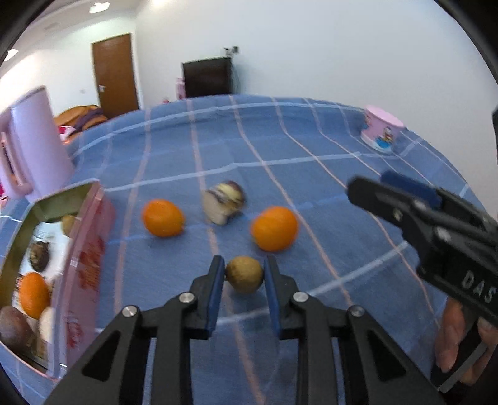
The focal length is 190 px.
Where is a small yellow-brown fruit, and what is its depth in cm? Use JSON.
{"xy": [244, 272], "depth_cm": 11.3}
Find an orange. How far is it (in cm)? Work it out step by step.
Position in the image: (274, 231)
Edges: (265, 209), (285, 248)
Span in pixels = sqrt((285 - 265)^2 + (248 - 209)^2) = 44 px
Actual span ≈ 3.5 cm
Distance = focal length * actual span / span in pixels = 190 * 3.5 / 44 = 15.1 cm
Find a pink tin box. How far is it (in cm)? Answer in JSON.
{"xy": [89, 252], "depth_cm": 12.4}
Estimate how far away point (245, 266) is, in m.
0.115
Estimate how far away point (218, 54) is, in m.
1.338
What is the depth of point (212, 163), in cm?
26.1
